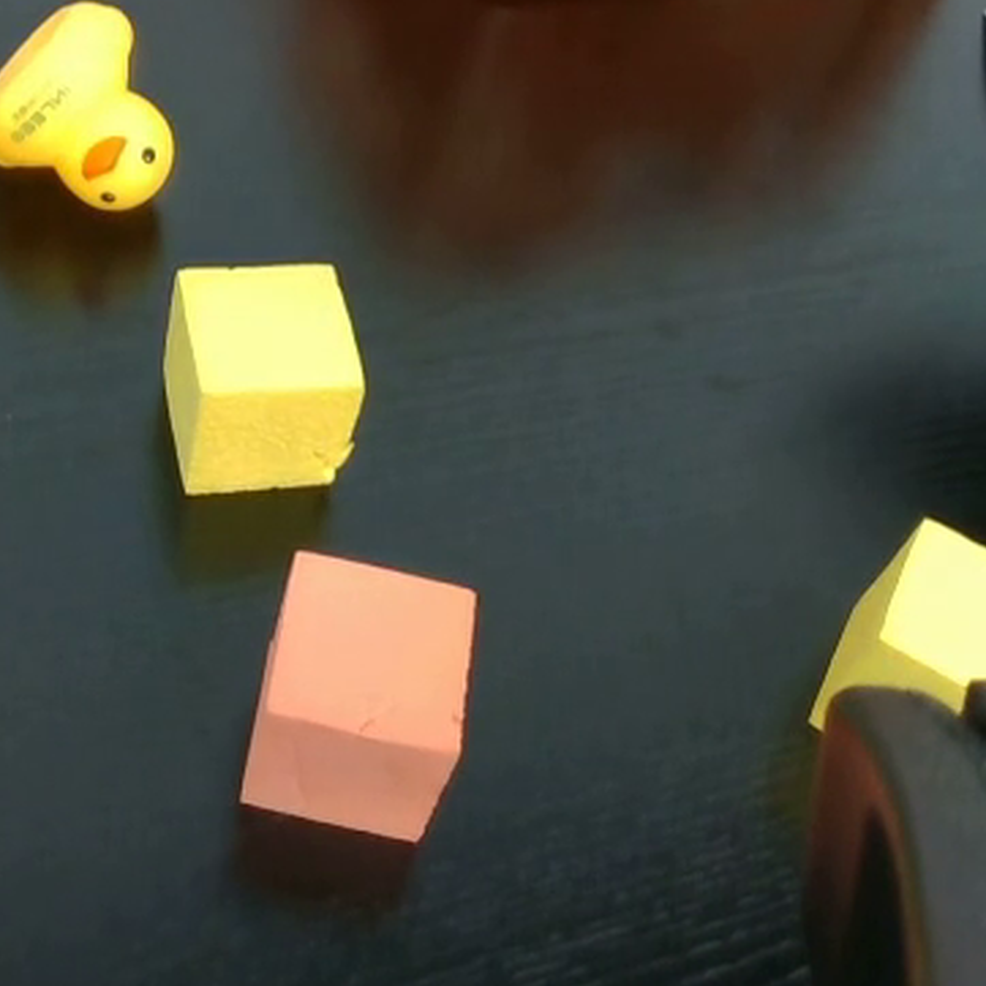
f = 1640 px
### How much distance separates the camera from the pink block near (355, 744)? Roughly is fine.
By my estimate, the pink block near (355, 744) is 30 cm from the camera.

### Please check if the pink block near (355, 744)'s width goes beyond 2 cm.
Yes.

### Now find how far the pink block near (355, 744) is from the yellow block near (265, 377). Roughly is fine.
A string stretched from the yellow block near (265, 377) to the pink block near (355, 744) would measure 8 cm.

